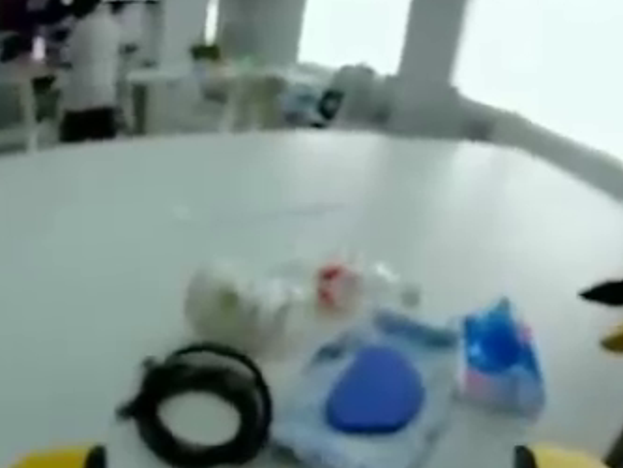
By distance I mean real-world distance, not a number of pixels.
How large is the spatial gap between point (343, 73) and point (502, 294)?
2674 mm

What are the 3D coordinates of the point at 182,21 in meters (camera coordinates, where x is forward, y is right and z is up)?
(4.638, -1.698, 2.921)

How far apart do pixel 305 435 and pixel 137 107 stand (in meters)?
3.000

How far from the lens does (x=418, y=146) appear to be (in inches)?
54.58

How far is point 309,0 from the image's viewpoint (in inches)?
163.11

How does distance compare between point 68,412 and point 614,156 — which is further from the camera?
point 614,156

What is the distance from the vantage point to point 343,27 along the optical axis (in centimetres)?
381.0

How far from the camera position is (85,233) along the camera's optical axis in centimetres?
51.1

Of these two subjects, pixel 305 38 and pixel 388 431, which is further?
pixel 305 38

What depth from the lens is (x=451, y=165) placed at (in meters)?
1.195

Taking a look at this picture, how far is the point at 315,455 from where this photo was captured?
0.240 m

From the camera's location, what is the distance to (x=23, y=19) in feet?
6.686

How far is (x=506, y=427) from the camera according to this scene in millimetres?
299

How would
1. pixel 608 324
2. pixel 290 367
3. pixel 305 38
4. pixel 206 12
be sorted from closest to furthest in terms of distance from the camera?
pixel 290 367 → pixel 608 324 → pixel 305 38 → pixel 206 12

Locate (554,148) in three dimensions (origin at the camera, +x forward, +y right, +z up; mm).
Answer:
(2134, 1518, 582)

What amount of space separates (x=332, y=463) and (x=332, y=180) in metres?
0.664

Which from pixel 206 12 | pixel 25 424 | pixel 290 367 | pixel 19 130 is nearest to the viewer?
pixel 25 424

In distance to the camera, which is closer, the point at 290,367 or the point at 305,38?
the point at 290,367

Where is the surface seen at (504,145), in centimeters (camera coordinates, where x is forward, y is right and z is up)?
(243.8, 129.7, 63.5)

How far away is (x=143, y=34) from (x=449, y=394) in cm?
588.2

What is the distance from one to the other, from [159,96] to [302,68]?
5.642 feet

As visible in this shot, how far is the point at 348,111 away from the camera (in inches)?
97.24

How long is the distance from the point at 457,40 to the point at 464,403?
2971mm
